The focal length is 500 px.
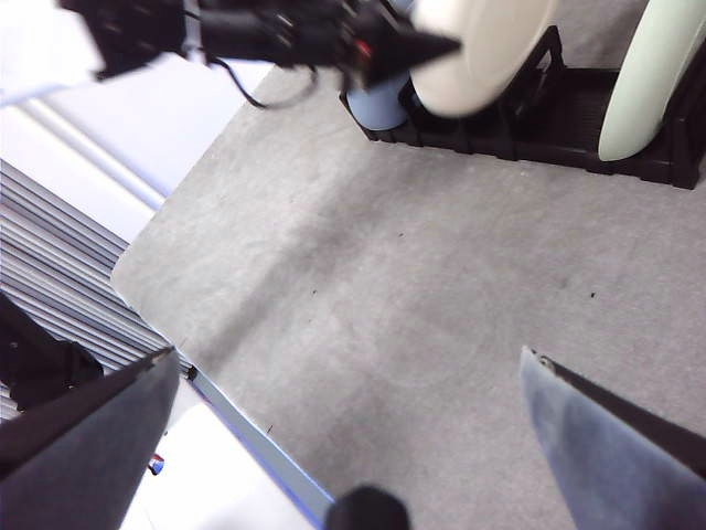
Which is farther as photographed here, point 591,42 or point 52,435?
point 591,42

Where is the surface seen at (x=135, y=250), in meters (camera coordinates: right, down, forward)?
(-0.408, -0.024, 0.900)

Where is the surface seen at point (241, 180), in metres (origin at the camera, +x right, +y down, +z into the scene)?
(-0.200, -0.137, 0.823)

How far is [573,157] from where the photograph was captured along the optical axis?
464 millimetres

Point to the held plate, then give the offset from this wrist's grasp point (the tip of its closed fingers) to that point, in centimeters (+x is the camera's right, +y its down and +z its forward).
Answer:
(487, 45), offset (10.0, -19.9, 26.4)

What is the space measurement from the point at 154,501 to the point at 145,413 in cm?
51.3

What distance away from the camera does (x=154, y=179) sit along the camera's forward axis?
55.86 inches

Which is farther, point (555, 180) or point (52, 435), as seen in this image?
point (555, 180)

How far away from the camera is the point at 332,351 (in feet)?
1.694

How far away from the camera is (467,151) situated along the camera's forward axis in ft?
1.845

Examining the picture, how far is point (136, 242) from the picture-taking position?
914mm

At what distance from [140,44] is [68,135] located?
111.9 cm

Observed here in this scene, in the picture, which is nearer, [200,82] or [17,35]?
[17,35]

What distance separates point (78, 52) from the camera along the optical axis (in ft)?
1.038

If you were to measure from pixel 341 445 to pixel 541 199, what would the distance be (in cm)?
29.7

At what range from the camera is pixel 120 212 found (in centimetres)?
141.6

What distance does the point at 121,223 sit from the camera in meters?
1.433

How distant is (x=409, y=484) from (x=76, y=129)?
126.0 cm
